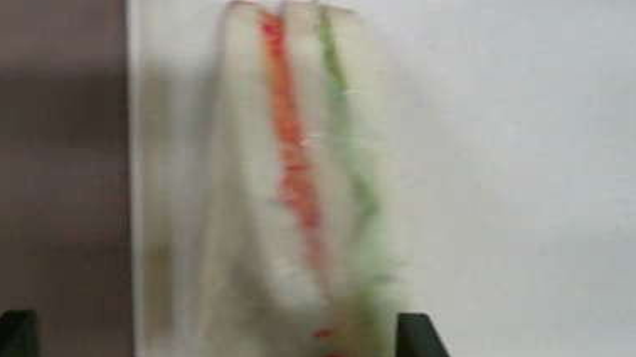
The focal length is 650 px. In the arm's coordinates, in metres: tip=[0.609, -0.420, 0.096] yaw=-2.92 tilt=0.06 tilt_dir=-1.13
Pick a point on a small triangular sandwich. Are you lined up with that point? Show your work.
Small triangular sandwich: pixel (300, 228)
Where the gripper would land: (230, 283)
Error right in the image ~ 0.021 m
Error up in the image ~ 0.019 m
Image right, in the arm's axes = (cos(yaw), sin(yaw)) = (cos(-2.92), sin(-2.92)) = (-0.976, -0.220)
Image up, in the arm's axes = (-sin(yaw), cos(yaw)) = (0.220, -0.976)
Move = error right * image right + error up * image up = 0.021 * (-0.976, -0.220) + 0.019 * (0.220, -0.976) = (-0.016, -0.023) m
New position = tip + move = (0.609, -0.420) + (-0.016, -0.023) = (0.593, -0.443) m
Distance to move = sqrt((-0.016)**2 + (-0.023)**2) = 0.028 m
Lined up (within 0.02 m)? 0.028 >= 0.02, so no
